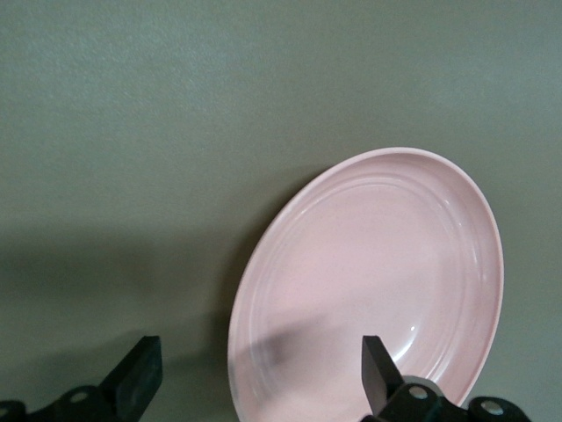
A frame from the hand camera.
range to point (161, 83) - 15.4 centimeters.
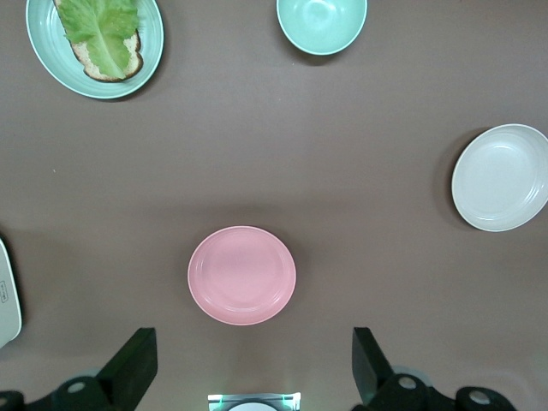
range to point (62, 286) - 62.2 centimeters.
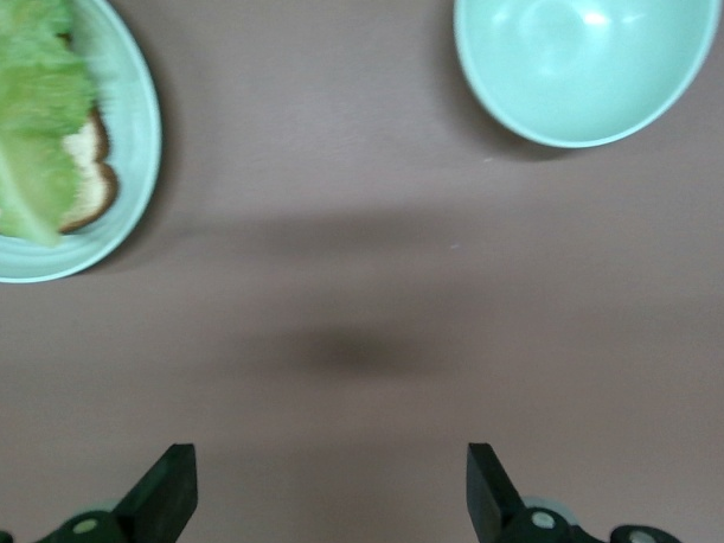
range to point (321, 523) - 36.7 centimeters.
